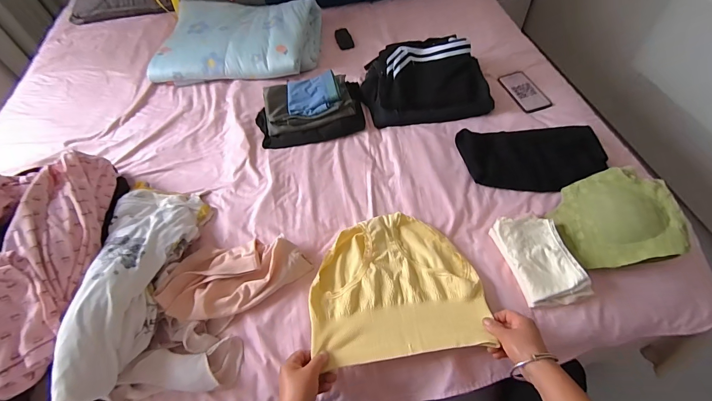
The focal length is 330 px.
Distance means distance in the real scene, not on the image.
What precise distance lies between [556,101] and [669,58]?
2.015 ft

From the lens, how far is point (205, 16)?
1.17m

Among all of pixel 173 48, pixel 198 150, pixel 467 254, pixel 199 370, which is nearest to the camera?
pixel 199 370

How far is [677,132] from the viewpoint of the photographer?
1.16 m

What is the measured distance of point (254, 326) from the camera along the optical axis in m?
0.61

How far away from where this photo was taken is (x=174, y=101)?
105.0cm

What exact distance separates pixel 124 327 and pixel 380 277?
444 mm

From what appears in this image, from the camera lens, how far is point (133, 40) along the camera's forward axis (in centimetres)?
130.8

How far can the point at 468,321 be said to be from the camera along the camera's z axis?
0.56 meters

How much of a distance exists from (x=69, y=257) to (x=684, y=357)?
1.27 metres

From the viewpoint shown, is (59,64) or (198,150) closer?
(198,150)

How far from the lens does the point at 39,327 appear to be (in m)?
0.51

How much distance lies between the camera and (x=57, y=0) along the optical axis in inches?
69.47

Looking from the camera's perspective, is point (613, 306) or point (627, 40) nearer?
point (613, 306)

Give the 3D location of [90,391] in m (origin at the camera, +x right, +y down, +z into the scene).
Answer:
(-0.404, 0.290, 0.502)

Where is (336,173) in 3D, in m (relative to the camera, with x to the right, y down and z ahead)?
(-0.048, -0.065, 0.807)

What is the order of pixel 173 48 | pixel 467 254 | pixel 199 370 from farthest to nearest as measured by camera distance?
pixel 173 48 → pixel 467 254 → pixel 199 370

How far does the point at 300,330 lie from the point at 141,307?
0.910ft

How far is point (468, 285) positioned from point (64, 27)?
1.86m

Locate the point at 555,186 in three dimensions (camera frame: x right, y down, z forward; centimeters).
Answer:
(42.7, -3.1, 70.6)

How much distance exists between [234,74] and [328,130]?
41.0 cm

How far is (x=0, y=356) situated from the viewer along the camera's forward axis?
498 millimetres

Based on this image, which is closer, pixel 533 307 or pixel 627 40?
pixel 533 307
